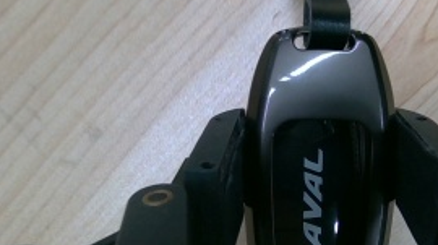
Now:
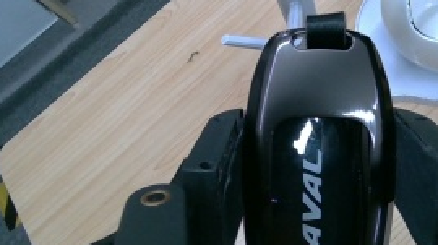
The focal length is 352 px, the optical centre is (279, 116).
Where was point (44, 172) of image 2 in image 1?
out of view
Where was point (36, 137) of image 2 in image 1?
out of view
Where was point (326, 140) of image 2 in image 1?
moved
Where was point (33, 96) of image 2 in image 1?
out of view
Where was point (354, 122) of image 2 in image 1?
moved
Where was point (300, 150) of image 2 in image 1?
moved
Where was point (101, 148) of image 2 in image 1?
out of view
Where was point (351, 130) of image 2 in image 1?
moved
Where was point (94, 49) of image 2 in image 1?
out of view
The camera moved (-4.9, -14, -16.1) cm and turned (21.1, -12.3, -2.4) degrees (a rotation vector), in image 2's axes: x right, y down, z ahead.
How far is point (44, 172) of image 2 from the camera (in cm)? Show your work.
Same point in image 1: out of view, so can't triangulate
Depth by eye ≈ 42.0 cm
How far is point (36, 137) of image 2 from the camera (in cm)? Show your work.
Same point in image 1: out of view, so can't triangulate
Depth by eye ≈ 44.3 cm
